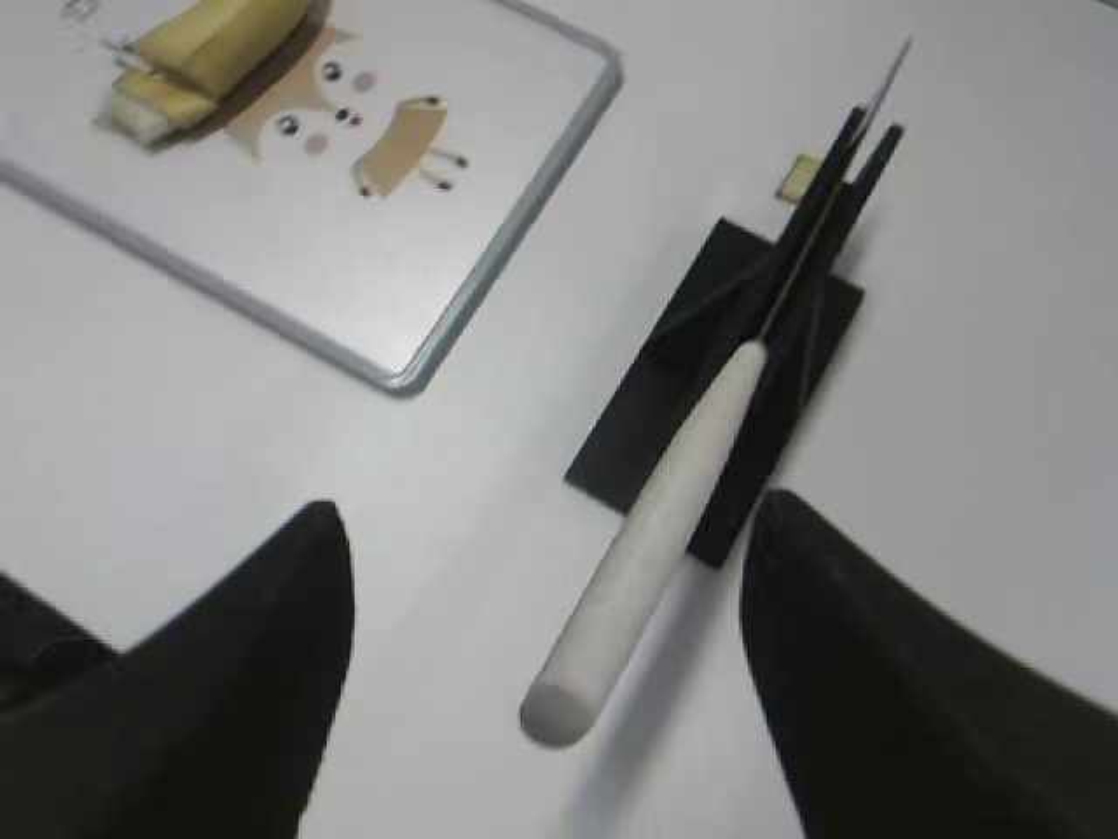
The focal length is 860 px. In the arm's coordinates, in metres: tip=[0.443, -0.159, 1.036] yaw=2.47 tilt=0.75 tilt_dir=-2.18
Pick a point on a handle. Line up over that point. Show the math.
Handle: at (565, 700)
Spot straight below the gripper: (575, 615)
Gap right in the image: about -0.003 m
Gap up in the image: about -0.020 m
Image right, in the arm's axes = (cos(yaw), sin(yaw)) = (cos(2.47), sin(2.47)) = (-0.783, 0.622)
Image up, in the arm's axes = (-sin(yaw), cos(yaw)) = (-0.622, -0.783)
Move = gap right * image right + gap up * image up = -0.003 * (-0.783, 0.622) + (-0.020) * (-0.622, -0.783) = (0.015, 0.014) m
Target = tip + move = (0.443, -0.159) + (0.015, 0.014) = (0.458, -0.145) m
Distance to move = sqrt(0.015^2 + 0.014^2) = 0.021 m
Lined up already (within 0.02 m)? 0.021 >= 0.02, so no
